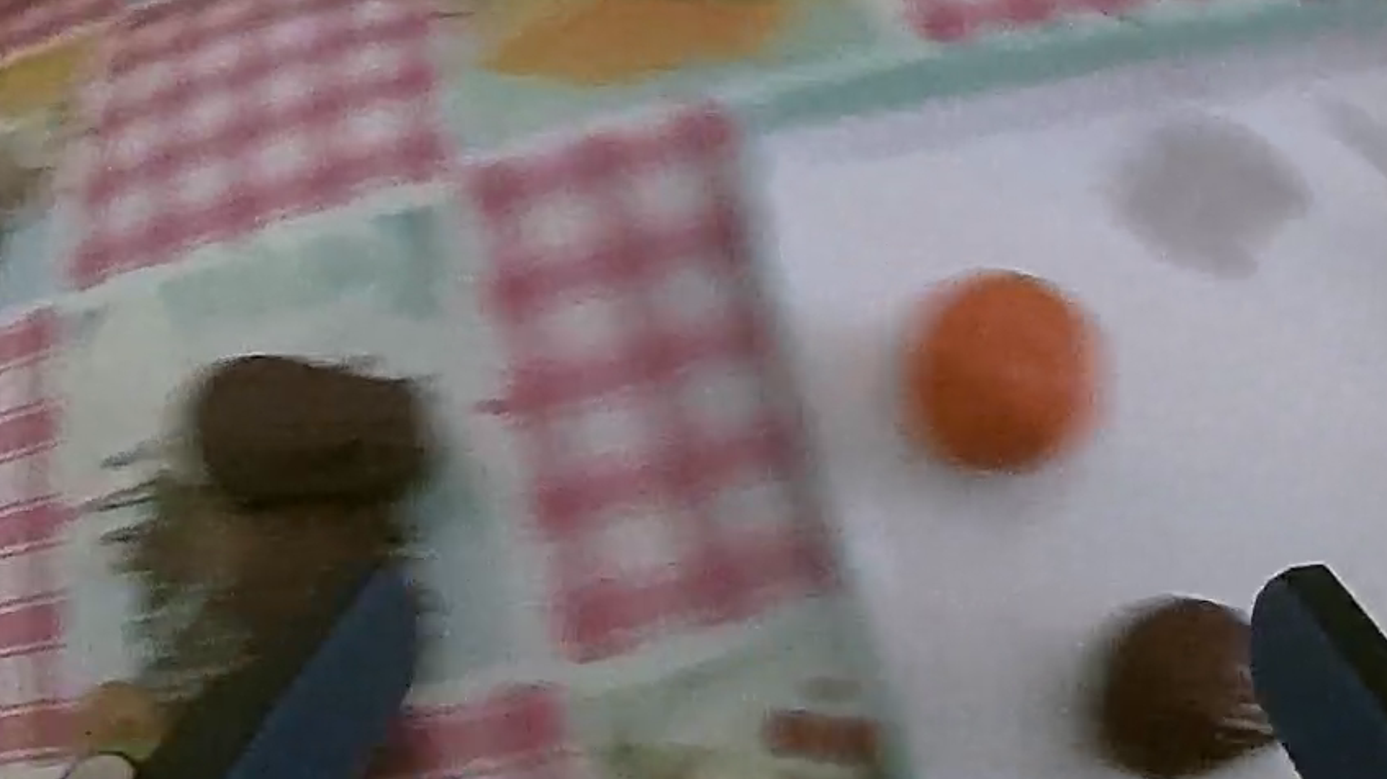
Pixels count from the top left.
Input: Is a right pan the correct fix for the white tray at pixel (1382,408) being off-centre?
Output: Yes
Input: To make the centring error on the white tray at pixel (1382,408) worse, should the camera be rotated left or right?
Output: Left
